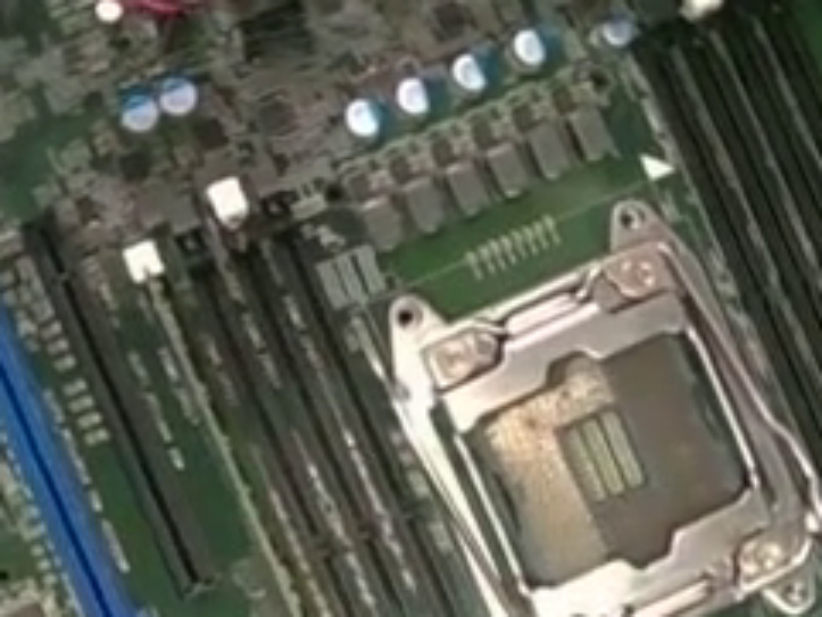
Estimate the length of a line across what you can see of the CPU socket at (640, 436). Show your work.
Physical size: about 7.7 cm
Edges: (453, 514), (762, 387)
Apparent size = sqrt((762 - 453)^2 + (514 - 387)^2) = 334 px
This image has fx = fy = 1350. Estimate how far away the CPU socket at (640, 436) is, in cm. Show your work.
Depth = focal length * physical size / apparent size = 1350 * 7.7 / 334 = 31.1 cm
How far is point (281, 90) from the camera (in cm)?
31.0
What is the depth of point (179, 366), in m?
0.306
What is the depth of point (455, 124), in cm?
31.0
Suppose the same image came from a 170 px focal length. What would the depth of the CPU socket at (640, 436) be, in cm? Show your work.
Depth = focal length * physical size / apparent size = 170 * 7.7 / 334 = 3.9 cm
